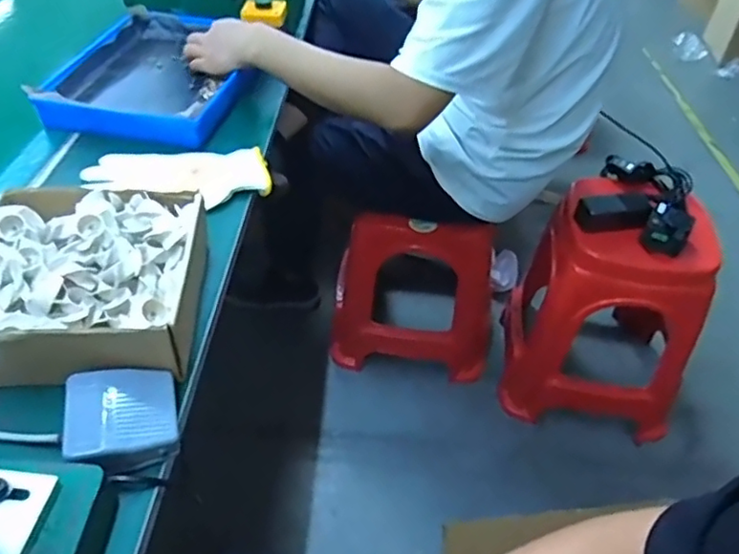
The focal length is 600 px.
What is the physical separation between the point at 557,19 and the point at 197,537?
97.6 cm

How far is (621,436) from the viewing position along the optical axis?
1304 mm

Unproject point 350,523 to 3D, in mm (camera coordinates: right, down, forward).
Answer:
(-38, 496, 1199)

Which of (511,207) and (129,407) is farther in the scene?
(511,207)

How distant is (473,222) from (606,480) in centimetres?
62.6

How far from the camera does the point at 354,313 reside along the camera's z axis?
1392mm

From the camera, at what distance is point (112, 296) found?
0.552 m

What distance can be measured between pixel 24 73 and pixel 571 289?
5.107 feet

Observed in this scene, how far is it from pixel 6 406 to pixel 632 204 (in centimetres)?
105.2

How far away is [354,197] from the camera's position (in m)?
1.182

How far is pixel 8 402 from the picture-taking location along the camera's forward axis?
48.0 centimetres

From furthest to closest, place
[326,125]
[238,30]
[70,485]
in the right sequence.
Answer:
[326,125]
[238,30]
[70,485]

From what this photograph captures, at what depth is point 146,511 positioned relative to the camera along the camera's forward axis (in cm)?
44.5

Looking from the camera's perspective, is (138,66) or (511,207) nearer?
(138,66)

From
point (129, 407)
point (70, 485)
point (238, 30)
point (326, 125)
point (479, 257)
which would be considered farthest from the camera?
point (479, 257)

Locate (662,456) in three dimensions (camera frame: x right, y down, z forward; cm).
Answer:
(62.8, 38.3, 128.6)

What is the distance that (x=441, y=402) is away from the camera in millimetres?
1387

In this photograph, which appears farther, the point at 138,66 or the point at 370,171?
the point at 370,171

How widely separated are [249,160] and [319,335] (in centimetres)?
87.1

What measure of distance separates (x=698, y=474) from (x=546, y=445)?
0.312m

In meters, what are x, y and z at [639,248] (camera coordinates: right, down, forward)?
(0.482, -0.051, 1.076)

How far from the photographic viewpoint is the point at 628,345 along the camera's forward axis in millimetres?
1466

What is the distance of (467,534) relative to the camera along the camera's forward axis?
943 millimetres
